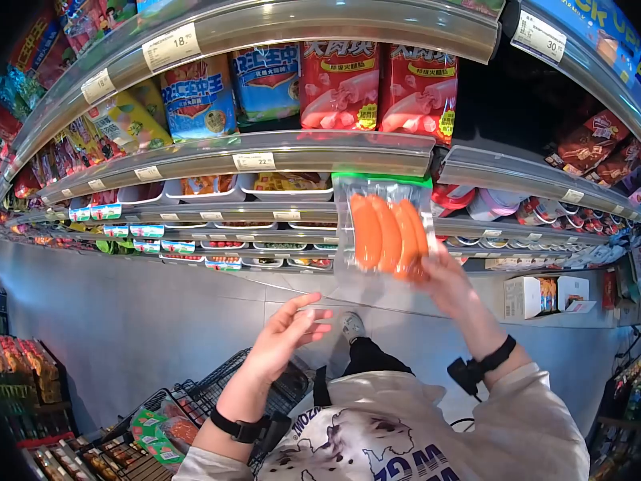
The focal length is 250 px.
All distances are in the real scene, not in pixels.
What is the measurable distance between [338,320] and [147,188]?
3.764 feet

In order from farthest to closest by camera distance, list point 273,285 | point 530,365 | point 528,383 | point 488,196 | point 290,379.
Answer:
point 273,285 → point 290,379 → point 488,196 → point 530,365 → point 528,383

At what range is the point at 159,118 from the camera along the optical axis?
30.9cm

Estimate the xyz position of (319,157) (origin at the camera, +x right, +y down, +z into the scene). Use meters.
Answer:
(-0.002, -0.125, 0.359)

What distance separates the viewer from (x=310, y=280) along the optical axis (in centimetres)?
137.5

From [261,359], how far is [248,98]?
14.25 inches

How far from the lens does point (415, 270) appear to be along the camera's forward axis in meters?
0.342

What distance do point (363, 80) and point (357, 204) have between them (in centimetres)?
18.5

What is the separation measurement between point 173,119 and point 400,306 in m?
1.310

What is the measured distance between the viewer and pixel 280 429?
276mm

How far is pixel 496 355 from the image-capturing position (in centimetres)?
27.1

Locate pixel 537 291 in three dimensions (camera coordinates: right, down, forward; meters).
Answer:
(1.378, 0.321, 1.096)

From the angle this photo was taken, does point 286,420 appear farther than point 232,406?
Yes

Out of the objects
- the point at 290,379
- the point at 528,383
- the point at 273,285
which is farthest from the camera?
the point at 273,285

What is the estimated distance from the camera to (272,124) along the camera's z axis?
356 mm

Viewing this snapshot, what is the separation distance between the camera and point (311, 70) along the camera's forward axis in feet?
0.804

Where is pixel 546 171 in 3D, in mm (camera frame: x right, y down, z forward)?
(391, -125, 281)

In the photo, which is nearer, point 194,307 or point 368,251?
point 368,251

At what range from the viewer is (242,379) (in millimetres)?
269

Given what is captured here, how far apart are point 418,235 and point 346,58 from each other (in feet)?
0.899

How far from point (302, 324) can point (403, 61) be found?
13.94 inches

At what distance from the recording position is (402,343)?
43.55 inches
